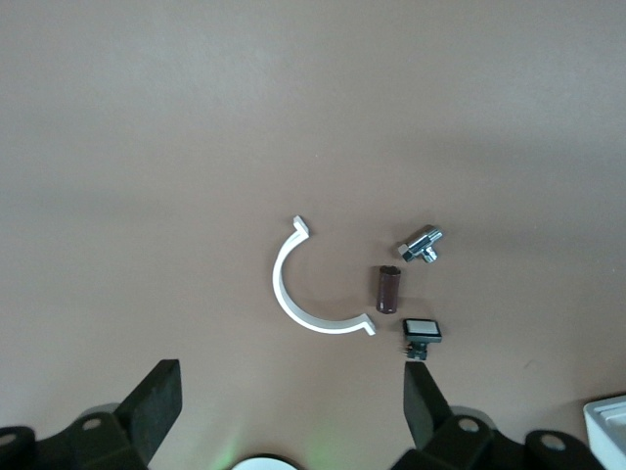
Q1. I'd like the distance from the camera to pixel (x=296, y=37). (in m)
A1. It's 0.435 m away.

Q2. What is the depth value of pixel (x=522, y=421)? (in m)
A2. Roughly 0.601 m from the viewpoint.

Q3. Please verify whether the lens is less than 1 m from pixel (x=154, y=294). Reply YES or NO.
A3. YES

